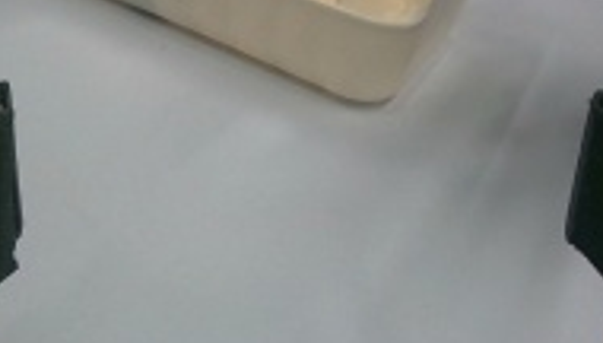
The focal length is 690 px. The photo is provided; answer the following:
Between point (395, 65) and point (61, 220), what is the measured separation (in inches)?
6.56

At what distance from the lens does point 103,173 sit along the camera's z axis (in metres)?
0.270

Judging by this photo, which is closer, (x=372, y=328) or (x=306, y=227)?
(x=372, y=328)

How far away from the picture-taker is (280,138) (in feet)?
1.022

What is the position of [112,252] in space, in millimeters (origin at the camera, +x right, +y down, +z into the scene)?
(-66, 28, 240)

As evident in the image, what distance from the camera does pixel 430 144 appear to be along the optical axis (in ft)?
1.084

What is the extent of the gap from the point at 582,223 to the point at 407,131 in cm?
23.7

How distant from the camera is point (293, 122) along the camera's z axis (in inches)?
12.68

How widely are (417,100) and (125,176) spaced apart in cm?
16.0

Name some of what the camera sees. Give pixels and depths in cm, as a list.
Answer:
- tray (306,30): 32.2 cm

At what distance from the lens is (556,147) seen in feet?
1.150

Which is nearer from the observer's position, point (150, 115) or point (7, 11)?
point (150, 115)

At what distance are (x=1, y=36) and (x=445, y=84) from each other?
0.234 meters

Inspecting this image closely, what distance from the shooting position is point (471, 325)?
0.822 feet

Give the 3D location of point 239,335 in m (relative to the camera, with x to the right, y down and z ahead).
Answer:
(-0.020, 0.052, 0.226)

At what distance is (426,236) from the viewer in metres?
0.281

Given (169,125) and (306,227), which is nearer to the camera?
(306,227)

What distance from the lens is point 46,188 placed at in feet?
0.843
